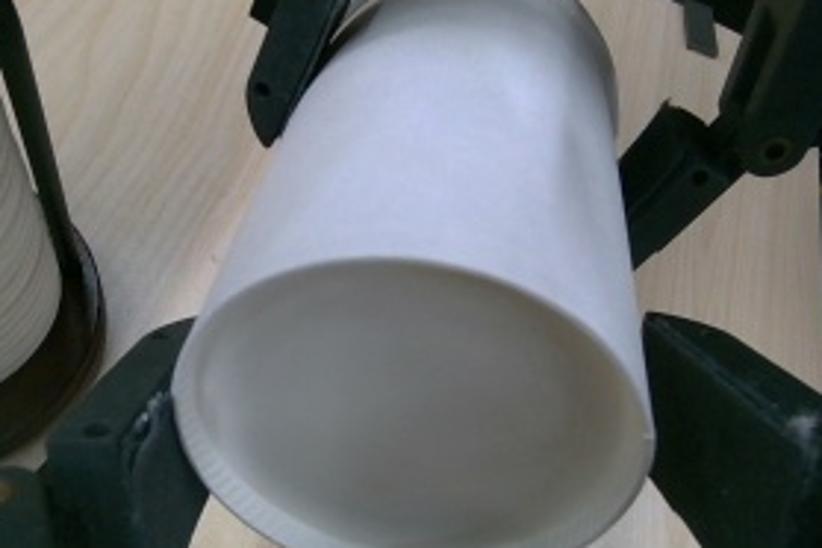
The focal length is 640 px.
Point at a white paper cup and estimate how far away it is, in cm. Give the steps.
Position in the image: (408, 381)
Opposite edges: (211, 299), (627, 252)
Apparent size = sqrt((627 - 211)^2 + (299 - 252)^2) = 419 px
True size ≈ 4.8 cm
Distance = focal length * true size / apparent size = 640 * 4.8 / 419 = 7.3 cm
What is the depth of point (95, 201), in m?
0.243
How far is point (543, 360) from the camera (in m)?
0.067
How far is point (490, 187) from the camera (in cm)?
6.8
